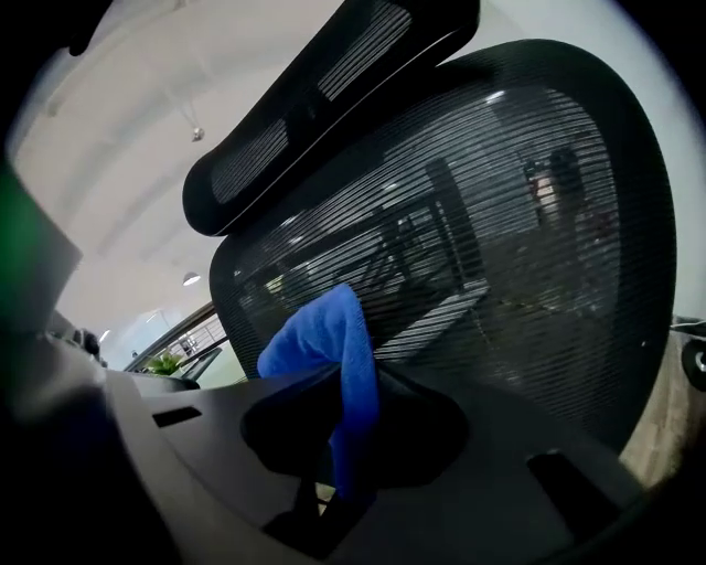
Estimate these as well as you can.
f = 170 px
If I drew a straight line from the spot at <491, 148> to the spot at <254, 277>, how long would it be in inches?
9.6

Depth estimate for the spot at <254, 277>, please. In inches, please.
7.1

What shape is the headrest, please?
Long, with rounded ends

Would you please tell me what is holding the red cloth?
The cloth is blue, not red; a gripper holds it.

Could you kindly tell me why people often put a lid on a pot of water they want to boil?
To trap heat so it boils faster

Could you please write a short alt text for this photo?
A gripper holds a blue cloth in front of a black mesh office chair.

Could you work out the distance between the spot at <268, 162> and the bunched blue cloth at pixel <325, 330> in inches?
6.5

